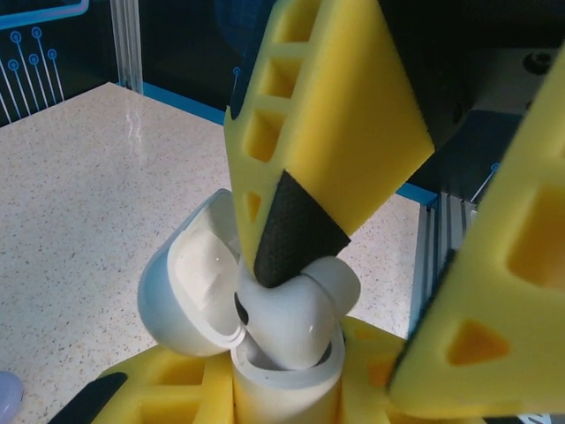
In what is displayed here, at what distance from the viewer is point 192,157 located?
1.999ft

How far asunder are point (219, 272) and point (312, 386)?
0.029m

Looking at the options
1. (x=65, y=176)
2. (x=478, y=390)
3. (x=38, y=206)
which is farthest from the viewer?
(x=65, y=176)

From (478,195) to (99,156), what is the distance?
0.698 m

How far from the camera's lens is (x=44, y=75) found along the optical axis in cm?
60.7

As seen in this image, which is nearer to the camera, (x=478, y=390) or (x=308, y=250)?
(x=478, y=390)

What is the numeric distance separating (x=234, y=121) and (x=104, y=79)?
2.639 feet

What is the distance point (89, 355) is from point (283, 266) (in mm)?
359

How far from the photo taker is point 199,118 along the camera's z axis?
2.340ft

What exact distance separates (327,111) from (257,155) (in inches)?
0.70

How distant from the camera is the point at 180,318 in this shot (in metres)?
0.052

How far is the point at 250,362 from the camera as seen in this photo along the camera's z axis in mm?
61

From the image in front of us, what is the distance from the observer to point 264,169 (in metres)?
0.065

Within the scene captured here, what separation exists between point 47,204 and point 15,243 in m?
0.072

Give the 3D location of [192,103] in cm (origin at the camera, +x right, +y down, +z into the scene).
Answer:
(-20.4, -24.3, 77.4)

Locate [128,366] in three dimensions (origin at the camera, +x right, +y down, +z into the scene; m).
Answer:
(-0.029, 0.029, 0.064)

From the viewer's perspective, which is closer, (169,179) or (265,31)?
(265,31)

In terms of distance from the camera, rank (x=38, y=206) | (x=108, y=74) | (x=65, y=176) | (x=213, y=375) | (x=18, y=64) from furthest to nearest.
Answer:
(x=108, y=74) → (x=18, y=64) → (x=65, y=176) → (x=38, y=206) → (x=213, y=375)

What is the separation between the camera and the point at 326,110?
2.48 inches

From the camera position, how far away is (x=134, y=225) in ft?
1.548

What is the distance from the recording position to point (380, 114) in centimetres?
7.4

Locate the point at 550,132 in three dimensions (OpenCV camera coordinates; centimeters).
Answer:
(2.7, -0.8, 3.5)
